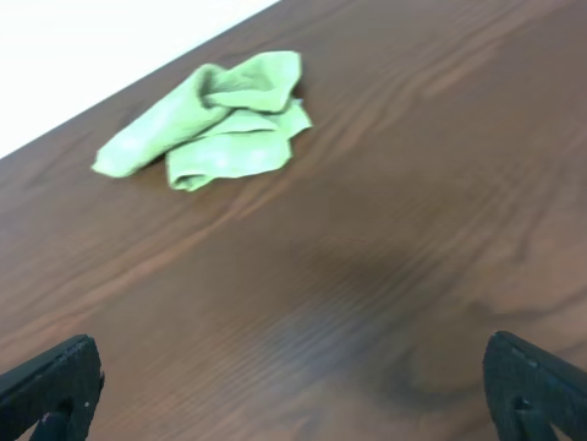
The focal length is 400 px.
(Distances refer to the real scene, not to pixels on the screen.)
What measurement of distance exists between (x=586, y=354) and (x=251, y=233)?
25.3 centimetres

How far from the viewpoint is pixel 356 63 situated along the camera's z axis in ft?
1.534

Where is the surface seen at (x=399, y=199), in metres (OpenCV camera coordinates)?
(0.089, -0.018, 0.338)

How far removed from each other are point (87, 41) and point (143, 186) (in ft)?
0.826

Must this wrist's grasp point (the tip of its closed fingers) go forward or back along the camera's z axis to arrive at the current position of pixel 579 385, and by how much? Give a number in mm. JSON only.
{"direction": "back", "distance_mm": 27}

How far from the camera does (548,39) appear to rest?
40.9cm

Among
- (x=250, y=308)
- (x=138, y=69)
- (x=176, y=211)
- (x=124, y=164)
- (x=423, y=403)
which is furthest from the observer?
(x=138, y=69)

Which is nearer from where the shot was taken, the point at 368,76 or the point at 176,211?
the point at 176,211

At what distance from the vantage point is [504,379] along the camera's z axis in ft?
0.291

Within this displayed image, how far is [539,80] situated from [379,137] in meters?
0.160

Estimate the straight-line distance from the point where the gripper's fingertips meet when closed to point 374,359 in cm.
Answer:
19.0

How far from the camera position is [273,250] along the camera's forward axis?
13.36 inches

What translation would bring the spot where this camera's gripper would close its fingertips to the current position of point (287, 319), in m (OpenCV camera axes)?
(-0.002, 0.040, 0.204)

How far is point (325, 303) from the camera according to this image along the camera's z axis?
29.9 centimetres

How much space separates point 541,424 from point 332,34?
0.521 m

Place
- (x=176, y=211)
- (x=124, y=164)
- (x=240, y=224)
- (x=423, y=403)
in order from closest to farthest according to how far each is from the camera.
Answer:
(x=423, y=403)
(x=240, y=224)
(x=176, y=211)
(x=124, y=164)

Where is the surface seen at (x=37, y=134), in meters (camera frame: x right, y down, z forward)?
(-0.374, -0.126, 0.568)

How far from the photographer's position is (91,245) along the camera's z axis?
400 millimetres

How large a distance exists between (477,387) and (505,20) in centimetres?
40.3

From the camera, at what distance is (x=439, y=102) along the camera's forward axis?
39.5 cm

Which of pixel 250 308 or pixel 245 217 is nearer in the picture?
pixel 250 308

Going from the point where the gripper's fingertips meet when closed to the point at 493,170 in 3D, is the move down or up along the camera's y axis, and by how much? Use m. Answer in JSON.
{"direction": "up", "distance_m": 0.076}

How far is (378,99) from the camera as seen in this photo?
41.9 centimetres

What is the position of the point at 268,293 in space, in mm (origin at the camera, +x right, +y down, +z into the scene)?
(-20, 58, 316)

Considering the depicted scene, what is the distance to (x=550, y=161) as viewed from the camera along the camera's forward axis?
32.2cm

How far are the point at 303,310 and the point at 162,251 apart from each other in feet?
0.504
